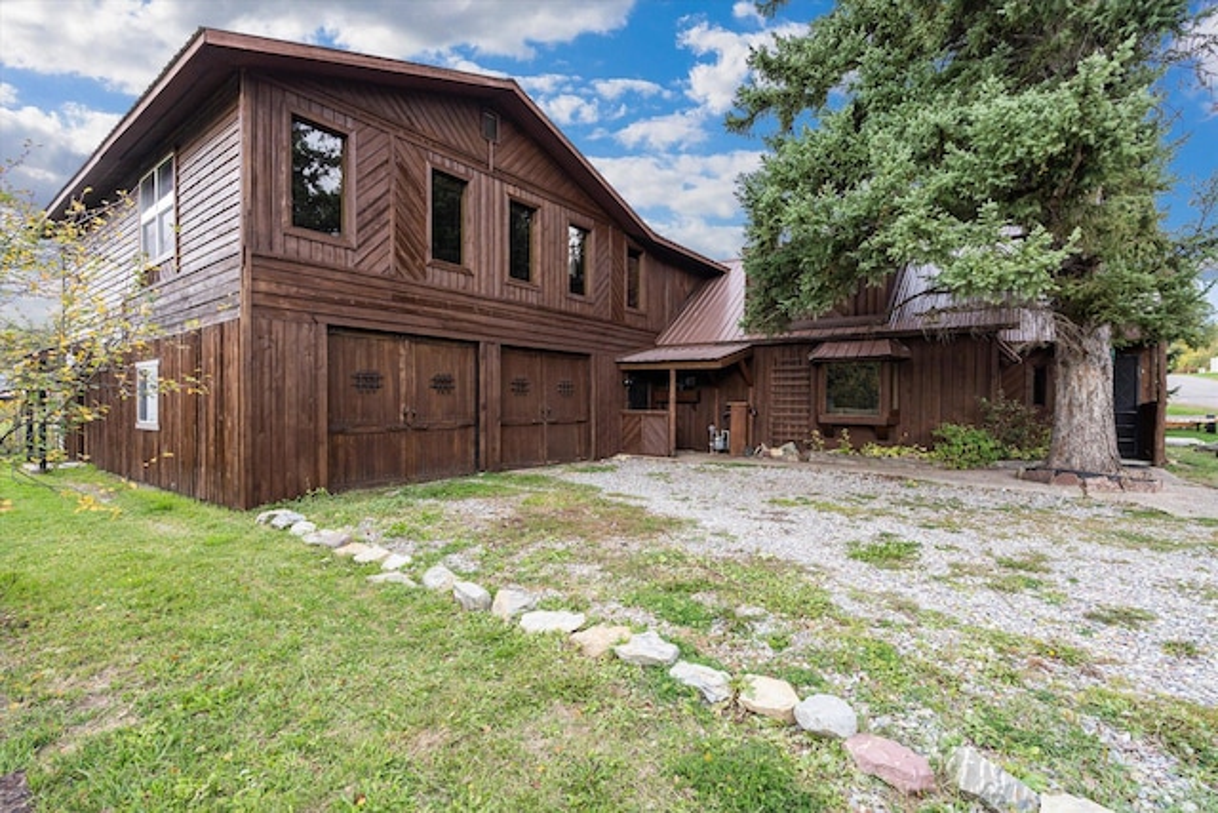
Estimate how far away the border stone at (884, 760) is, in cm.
183.5
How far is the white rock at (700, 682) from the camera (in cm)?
235.0
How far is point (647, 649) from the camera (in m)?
2.570
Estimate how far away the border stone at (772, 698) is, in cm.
220.1
